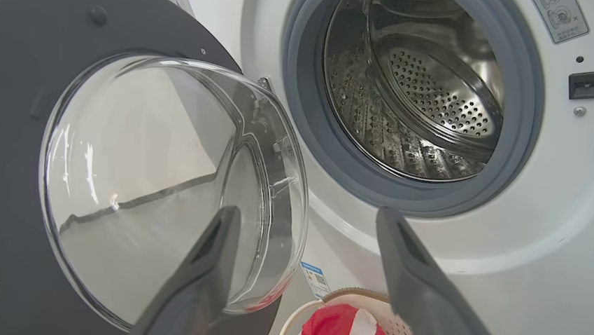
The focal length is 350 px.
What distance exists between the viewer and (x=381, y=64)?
26.94 inches

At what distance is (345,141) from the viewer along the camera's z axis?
1.720ft

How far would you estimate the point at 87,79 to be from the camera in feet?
0.791

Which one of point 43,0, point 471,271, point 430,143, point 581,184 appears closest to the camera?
point 43,0

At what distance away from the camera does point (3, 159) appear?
198mm

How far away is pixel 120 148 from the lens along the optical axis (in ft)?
0.813

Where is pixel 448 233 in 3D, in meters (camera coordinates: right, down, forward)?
(0.190, 0.083, 0.431)

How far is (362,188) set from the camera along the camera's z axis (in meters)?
0.490

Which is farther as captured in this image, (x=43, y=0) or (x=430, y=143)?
(x=430, y=143)

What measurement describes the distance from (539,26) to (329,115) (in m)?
0.299

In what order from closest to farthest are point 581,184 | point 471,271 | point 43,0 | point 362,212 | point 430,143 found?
point 43,0 → point 581,184 → point 471,271 → point 362,212 → point 430,143

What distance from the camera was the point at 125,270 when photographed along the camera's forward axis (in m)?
0.248

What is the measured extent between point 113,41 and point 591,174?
0.411 m

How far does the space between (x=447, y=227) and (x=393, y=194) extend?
0.080 metres

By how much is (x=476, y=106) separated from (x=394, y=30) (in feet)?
0.695

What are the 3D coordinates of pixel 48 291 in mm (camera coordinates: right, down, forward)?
(-156, 78, 210)

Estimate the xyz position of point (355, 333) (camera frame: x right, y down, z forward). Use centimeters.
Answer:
(8.2, 23.3, 48.2)

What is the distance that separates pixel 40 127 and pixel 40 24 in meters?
0.070

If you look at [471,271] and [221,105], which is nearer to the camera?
[221,105]

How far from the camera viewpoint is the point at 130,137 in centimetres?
25.2

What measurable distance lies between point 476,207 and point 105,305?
1.223 feet

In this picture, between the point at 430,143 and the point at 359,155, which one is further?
the point at 430,143

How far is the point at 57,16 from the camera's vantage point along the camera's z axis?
0.752 ft
